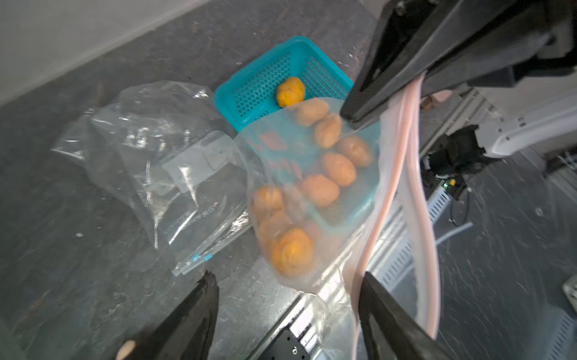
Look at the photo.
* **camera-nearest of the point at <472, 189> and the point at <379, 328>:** the point at <379, 328>
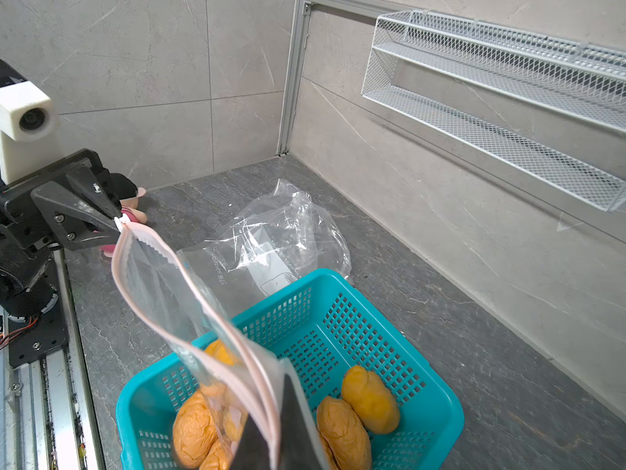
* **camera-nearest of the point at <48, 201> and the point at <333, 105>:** the point at <48, 201>
